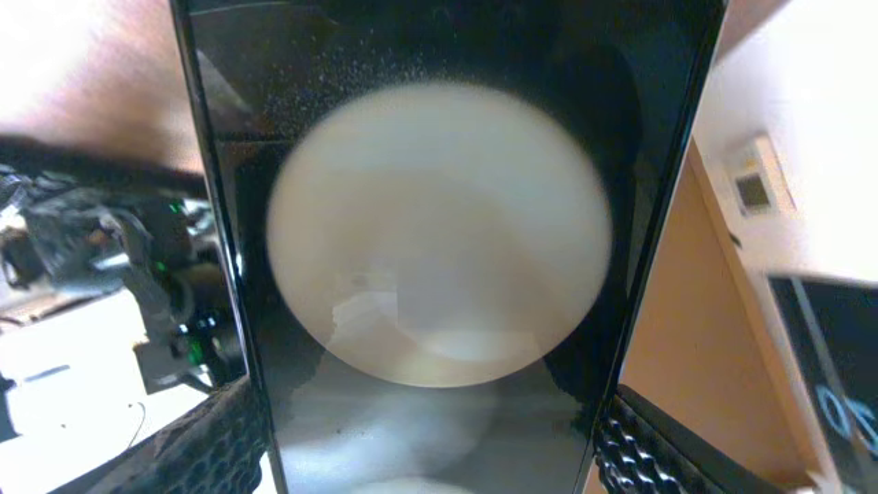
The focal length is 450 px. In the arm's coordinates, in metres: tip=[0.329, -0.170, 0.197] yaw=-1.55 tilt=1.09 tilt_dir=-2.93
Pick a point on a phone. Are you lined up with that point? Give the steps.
Phone: pixel (439, 62)
Going straight down, the gripper lands at: (435, 405)
Error right in the image ≈ 0.022 m
Error up in the image ≈ 0.035 m
Image right, in the arm's axes = (cos(yaw), sin(yaw)) = (cos(-1.55), sin(-1.55)) = (0.021, -1.000)
Image up, in the arm's axes = (-sin(yaw), cos(yaw)) = (1.000, 0.021)
Move = error right · image right + error up · image up = 0.022 · (0.021, -1.000) + 0.035 · (1.000, 0.021) = (0.035, -0.021) m
Goal = tip + move = (0.329, -0.170) + (0.035, -0.021) = (0.364, -0.191) m
Length of the move = √(0.035² + (-0.021)²) = 0.041 m
Lined up (within 0.02 m)? 0.041 ≥ 0.02, so no
